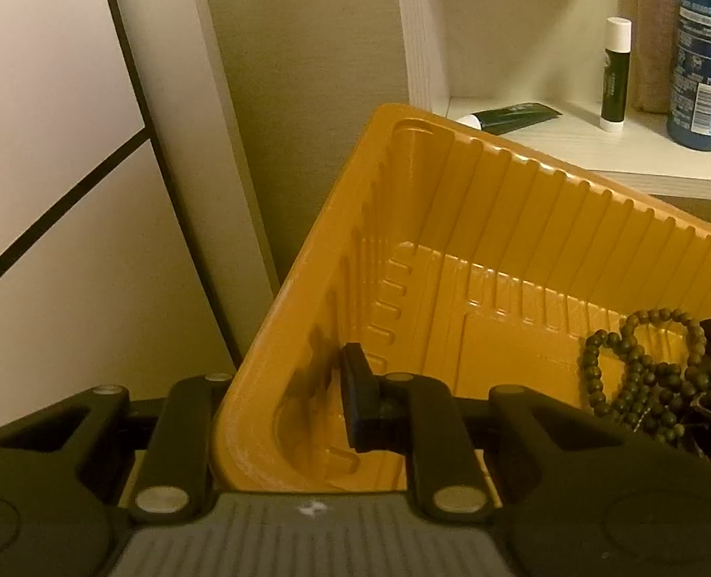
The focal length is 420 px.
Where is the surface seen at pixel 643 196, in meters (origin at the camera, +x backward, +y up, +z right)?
(-0.208, 0.045, 0.159)

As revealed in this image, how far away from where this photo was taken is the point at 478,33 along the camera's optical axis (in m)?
0.271

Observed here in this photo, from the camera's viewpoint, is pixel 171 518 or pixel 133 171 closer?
pixel 171 518

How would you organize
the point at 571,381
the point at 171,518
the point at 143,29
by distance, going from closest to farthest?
1. the point at 171,518
2. the point at 571,381
3. the point at 143,29

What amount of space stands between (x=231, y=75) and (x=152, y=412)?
0.344 m

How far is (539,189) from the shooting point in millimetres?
215

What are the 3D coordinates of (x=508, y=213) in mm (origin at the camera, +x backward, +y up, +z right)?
(-227, 38, 81)

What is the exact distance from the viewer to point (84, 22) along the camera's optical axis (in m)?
0.249

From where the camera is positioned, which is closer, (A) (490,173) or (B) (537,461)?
(B) (537,461)

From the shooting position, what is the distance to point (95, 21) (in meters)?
0.258

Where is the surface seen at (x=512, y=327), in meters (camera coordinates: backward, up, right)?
(-0.226, -0.021, 0.081)

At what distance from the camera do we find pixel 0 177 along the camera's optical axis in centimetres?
22.0

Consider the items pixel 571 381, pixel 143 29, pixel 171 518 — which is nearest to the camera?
pixel 171 518

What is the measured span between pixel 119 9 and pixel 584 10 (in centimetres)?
35.4

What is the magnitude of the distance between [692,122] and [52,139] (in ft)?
1.411

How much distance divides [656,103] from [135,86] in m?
0.406

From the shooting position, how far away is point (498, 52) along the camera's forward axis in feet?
0.905

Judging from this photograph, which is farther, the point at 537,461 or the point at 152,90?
the point at 152,90

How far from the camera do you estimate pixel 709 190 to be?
20.7 centimetres

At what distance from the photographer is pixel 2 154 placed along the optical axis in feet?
0.714

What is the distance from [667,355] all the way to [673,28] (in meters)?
0.212

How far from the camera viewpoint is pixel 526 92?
290 mm

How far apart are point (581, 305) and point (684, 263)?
70 mm
